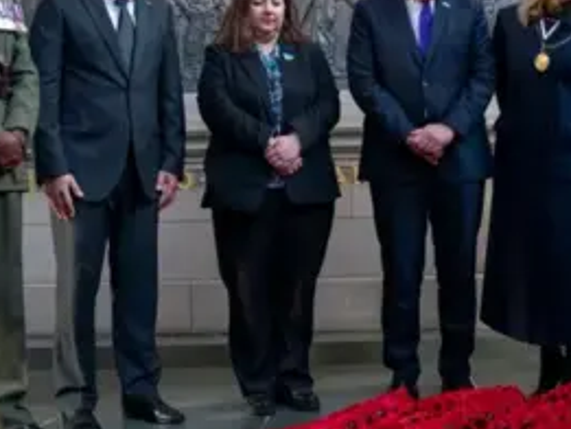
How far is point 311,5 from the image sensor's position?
20.0 ft

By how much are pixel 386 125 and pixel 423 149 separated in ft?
0.55

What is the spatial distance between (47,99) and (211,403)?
1.35m

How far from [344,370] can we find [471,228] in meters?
1.34

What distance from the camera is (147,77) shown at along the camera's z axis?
4297 mm

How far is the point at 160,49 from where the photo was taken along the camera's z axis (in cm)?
435

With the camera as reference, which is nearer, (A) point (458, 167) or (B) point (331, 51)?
(A) point (458, 167)

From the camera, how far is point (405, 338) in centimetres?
435

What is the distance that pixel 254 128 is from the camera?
4.38 meters

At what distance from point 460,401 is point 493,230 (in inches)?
41.2

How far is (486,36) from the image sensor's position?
4.42 m

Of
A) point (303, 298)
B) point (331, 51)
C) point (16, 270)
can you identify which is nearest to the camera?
point (16, 270)

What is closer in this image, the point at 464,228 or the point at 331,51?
the point at 464,228

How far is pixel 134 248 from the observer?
4256mm

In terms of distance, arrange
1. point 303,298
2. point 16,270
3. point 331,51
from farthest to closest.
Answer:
point 331,51
point 303,298
point 16,270

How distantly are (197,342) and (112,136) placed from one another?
1906 mm

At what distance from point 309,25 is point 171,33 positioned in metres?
1.81

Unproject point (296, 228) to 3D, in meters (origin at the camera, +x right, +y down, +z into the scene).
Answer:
(0.04, 0.05, 4.48)

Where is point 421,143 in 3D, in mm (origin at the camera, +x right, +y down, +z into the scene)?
(493, -259, 4227)

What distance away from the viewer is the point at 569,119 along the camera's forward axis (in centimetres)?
415

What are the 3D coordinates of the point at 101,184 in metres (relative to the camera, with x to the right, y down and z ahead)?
(-0.63, -0.10, 4.15)

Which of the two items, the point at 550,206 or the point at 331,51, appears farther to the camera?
the point at 331,51

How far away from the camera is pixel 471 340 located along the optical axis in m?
4.35
